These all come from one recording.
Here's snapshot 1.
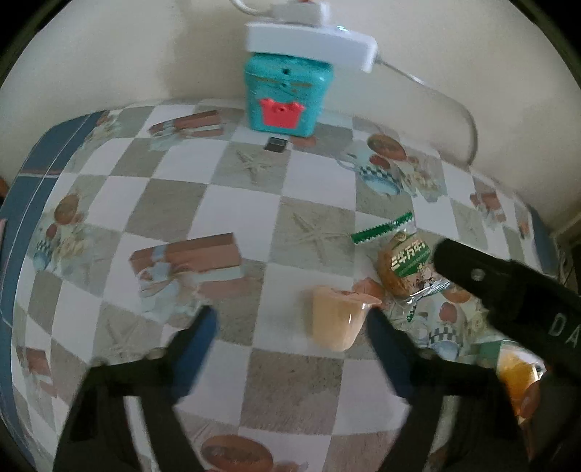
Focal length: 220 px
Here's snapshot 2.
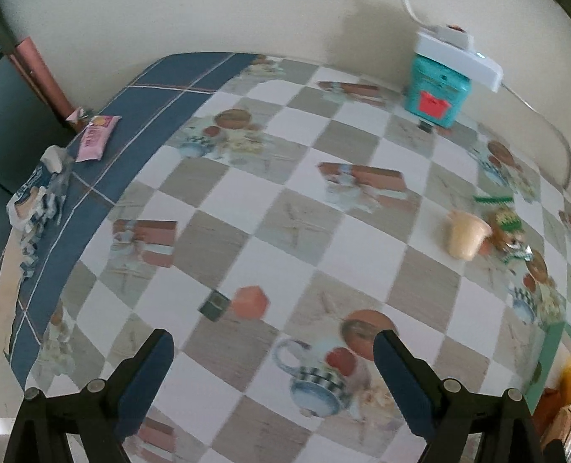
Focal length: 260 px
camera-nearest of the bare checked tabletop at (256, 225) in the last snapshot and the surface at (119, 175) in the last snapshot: bare checked tabletop at (256, 225) in the last snapshot
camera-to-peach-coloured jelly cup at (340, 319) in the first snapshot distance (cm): 12.2
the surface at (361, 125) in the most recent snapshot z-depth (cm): 29.5
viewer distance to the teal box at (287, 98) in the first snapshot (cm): 17.0
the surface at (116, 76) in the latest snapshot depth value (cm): 60.2
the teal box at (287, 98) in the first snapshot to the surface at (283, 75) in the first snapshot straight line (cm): 2.6
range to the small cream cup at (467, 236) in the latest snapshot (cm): 19.1
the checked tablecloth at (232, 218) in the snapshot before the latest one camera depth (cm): 17.4
